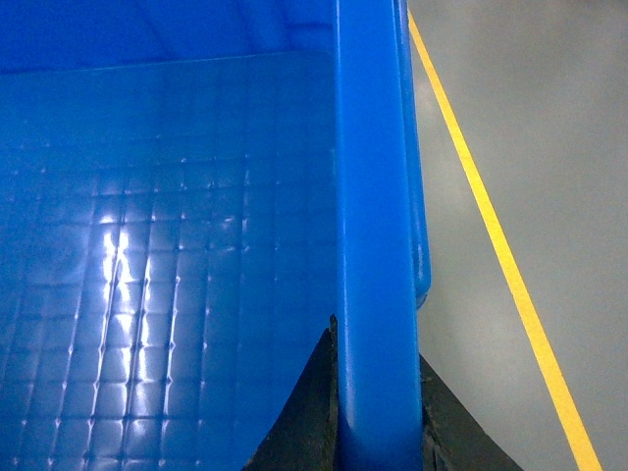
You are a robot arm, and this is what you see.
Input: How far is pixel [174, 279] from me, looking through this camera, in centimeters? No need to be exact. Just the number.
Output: 25
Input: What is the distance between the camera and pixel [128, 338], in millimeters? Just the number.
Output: 244
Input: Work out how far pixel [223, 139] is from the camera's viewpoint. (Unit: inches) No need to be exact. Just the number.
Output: 11
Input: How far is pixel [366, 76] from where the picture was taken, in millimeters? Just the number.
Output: 90
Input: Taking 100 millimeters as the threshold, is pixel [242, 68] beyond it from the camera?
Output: Yes.
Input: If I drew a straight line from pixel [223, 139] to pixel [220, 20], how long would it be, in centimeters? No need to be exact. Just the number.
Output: 8
